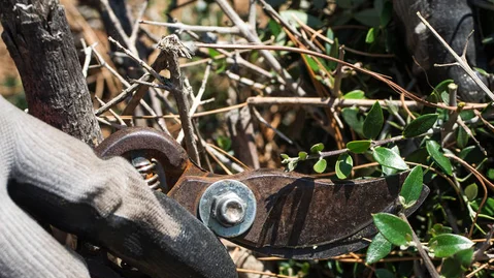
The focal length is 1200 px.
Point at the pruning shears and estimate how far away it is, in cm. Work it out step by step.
Location: (263, 198)
Edge pixels: (99, 155), (408, 214)
Size in the image = √((408 − 99)² + (214 − 155)²) = 315 px
True size ≈ 11.7 cm
Depth = focal length × true size / size in the image = 1200 × 11.7 / 315 = 44.6 cm
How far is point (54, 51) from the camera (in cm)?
41.8
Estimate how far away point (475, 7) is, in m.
0.523
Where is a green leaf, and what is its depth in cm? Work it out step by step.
Location: (449, 244)
Edge pixels: (428, 246), (472, 242)
Size in the image = √((472 − 428)² + (246 − 242)²) = 44 px
True size ≈ 1.6 cm
Depth = focal length × true size / size in the image = 1200 × 1.6 / 44 = 43.6 cm
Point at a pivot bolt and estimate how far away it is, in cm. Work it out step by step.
Location: (228, 208)
Edge pixels: (211, 184), (243, 233)
Size in the image = √((243 − 211)² + (233 − 184)²) = 59 px
True size ≈ 2.1 cm
Depth = focal length × true size / size in the image = 1200 × 2.1 / 59 = 42.7 cm
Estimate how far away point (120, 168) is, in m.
0.392
